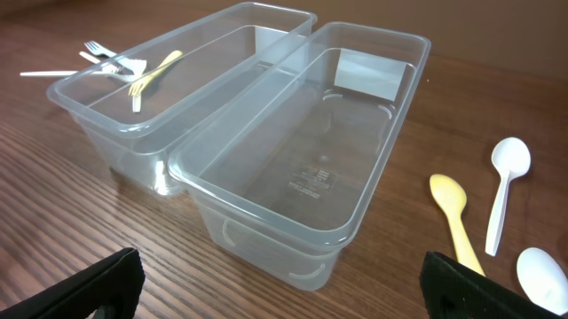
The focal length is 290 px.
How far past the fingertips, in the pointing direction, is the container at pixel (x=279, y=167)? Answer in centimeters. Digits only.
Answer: 21.7
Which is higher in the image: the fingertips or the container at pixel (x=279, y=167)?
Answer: the container at pixel (x=279, y=167)
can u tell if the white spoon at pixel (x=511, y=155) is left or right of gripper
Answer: right
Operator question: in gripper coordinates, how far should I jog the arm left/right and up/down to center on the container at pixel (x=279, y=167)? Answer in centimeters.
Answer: 0.4 left / 7.2 down
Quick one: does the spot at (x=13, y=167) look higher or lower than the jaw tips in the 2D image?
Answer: higher
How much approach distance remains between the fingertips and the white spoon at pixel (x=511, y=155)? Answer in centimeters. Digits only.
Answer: 21.9
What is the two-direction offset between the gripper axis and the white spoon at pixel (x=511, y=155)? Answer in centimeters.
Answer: 25.3 right / 5.7 down
